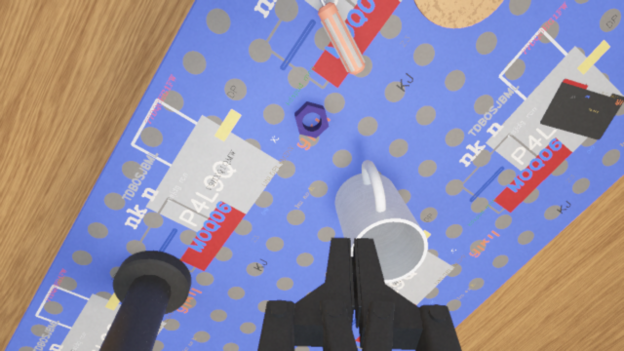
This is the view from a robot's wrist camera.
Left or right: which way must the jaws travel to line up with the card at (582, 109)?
Looks like right.

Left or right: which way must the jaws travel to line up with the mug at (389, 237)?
Looks like right.

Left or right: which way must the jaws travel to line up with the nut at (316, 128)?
Looks like left.

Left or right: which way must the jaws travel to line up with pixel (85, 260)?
Looks like left.

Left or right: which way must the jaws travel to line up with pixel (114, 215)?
Looks like left.

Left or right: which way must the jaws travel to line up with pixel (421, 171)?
Looks like right.

